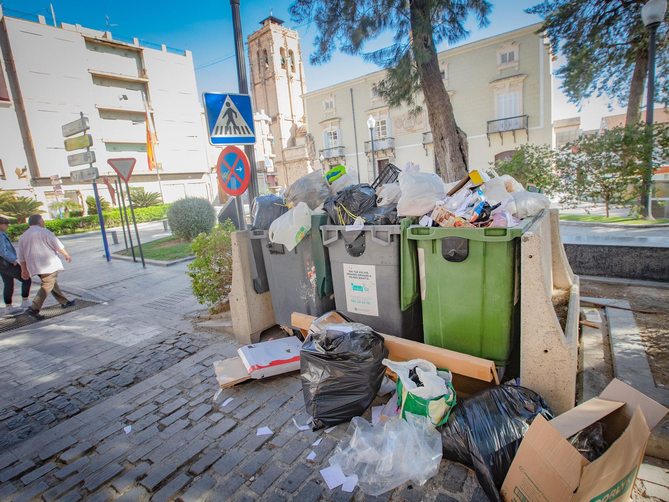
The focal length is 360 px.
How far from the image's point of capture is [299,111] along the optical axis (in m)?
44.8

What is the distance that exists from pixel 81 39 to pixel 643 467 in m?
39.7

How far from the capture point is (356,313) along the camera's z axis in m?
3.01

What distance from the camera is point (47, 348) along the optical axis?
4359mm

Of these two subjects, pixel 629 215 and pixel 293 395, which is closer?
pixel 293 395

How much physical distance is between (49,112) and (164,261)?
27.4 metres

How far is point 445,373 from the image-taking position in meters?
2.33

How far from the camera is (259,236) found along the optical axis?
359 cm

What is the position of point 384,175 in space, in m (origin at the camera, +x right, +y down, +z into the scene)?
(0.52, -0.78, 3.71)

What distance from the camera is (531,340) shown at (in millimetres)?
2202

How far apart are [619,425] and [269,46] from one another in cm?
4827

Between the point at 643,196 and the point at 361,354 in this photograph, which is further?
the point at 643,196

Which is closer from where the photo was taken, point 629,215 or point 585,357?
point 585,357

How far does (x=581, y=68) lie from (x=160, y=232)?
58.0 feet

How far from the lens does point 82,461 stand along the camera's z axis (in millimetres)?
2344

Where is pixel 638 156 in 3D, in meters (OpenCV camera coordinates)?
(6.48, -2.02, 7.81)

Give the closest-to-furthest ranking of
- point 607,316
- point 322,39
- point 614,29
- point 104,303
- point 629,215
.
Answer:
point 607,316 → point 104,303 → point 322,39 → point 629,215 → point 614,29

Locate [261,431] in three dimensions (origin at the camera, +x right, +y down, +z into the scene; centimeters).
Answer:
(-51, 123, 246)

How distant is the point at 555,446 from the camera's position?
61.2 inches

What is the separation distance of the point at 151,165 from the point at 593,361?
1550 cm

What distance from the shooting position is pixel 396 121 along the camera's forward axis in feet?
95.8

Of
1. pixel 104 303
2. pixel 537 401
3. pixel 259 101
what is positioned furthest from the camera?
pixel 259 101

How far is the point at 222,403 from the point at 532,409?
2.18 meters
